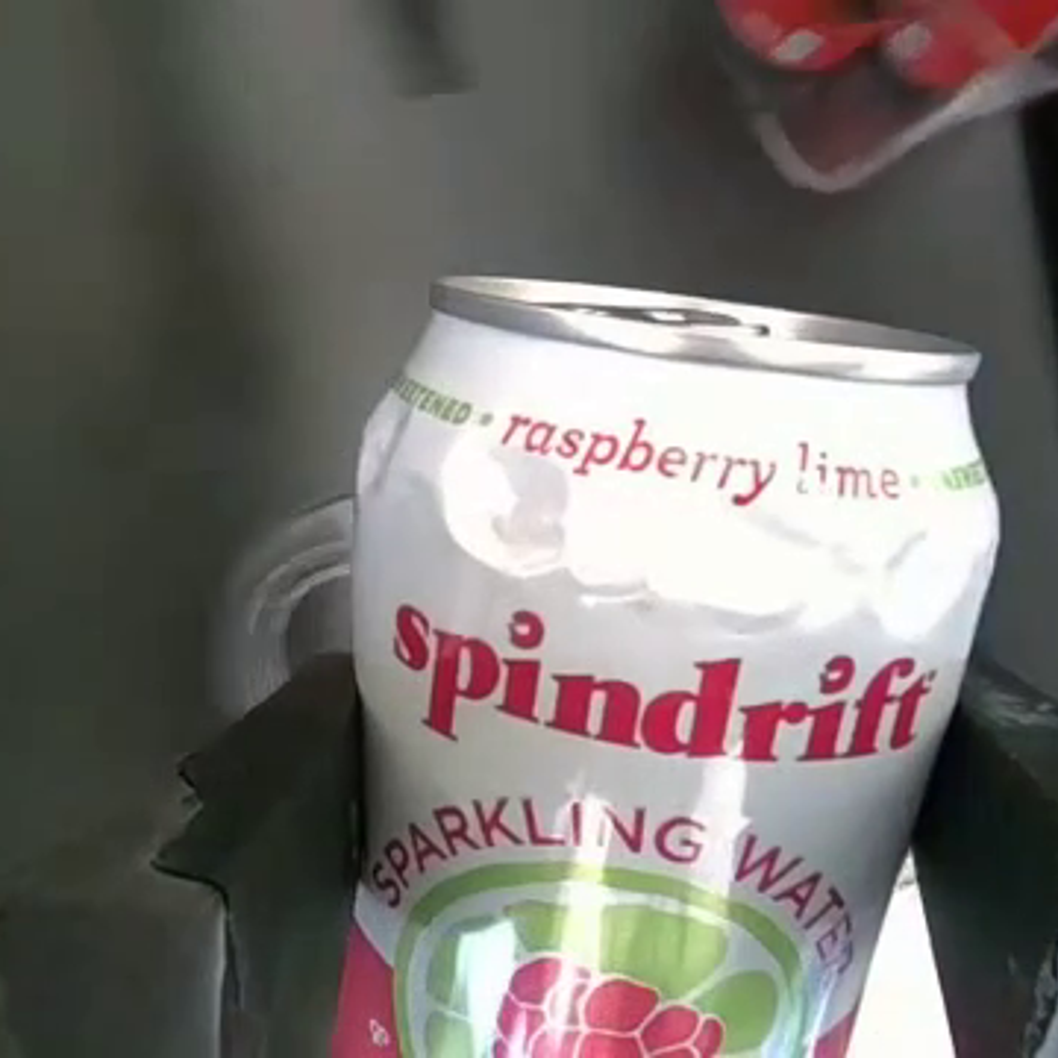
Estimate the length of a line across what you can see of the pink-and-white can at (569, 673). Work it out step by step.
Physical size ~ 5.4 cm
Opposite edges: (358, 664), (957, 690)
Size in pixels = sqrt((957 - 358)**2 + (690 - 664)**2) = 600 px
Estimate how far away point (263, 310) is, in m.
0.31
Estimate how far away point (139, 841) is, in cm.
6.4
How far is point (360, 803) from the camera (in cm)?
9.1
